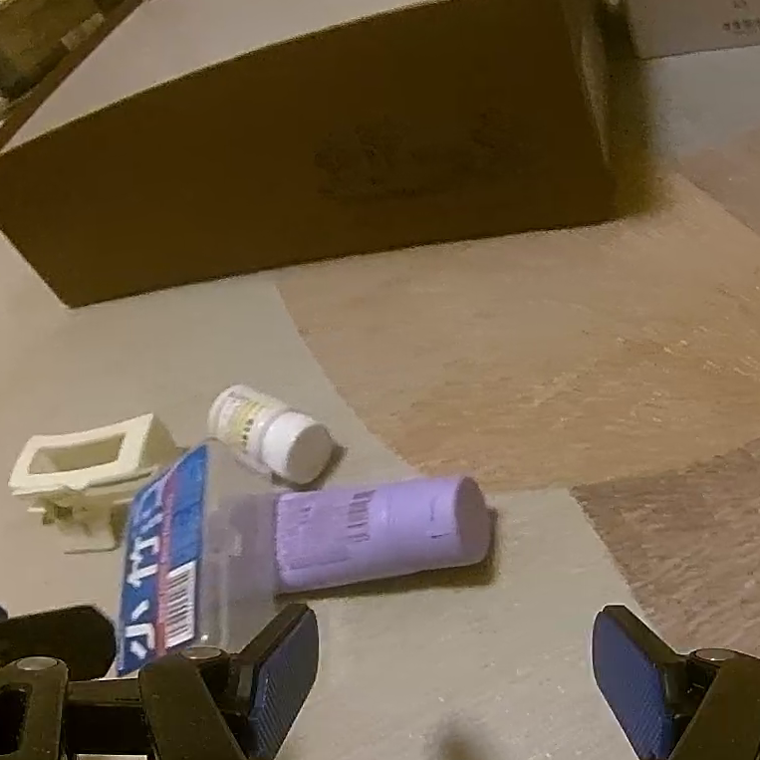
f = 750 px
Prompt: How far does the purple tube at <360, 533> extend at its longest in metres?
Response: Around 0.073 m.

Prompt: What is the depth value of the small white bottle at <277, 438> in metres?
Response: Around 0.269 m.

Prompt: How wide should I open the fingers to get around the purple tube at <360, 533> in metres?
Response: Around 0.029 m.

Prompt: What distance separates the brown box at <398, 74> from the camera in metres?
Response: Around 0.266 m.

